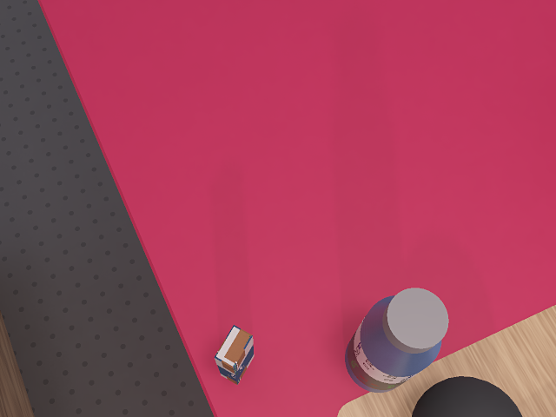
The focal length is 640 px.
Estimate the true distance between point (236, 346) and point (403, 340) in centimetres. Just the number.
9.6
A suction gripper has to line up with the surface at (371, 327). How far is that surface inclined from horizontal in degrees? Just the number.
71
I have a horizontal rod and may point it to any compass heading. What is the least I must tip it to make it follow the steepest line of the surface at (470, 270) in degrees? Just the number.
0
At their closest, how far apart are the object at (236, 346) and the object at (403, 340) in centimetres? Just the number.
6.0
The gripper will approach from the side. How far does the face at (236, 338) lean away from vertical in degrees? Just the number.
90
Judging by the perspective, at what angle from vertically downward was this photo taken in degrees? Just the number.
23
